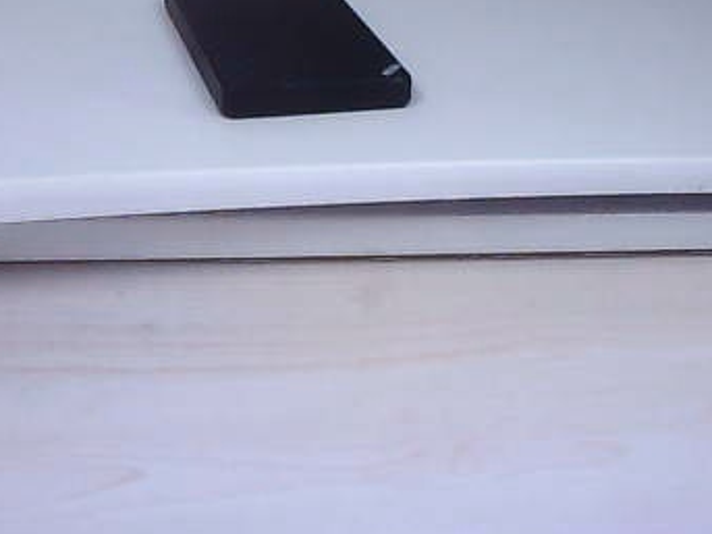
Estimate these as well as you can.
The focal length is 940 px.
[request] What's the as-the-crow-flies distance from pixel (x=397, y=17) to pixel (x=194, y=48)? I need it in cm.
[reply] 11.7
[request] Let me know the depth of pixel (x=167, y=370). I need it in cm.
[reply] 34.0
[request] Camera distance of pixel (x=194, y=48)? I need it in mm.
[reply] 410
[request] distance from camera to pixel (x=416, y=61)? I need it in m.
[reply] 0.436
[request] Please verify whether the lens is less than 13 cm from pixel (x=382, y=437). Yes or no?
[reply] No
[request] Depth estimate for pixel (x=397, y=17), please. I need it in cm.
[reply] 47.8
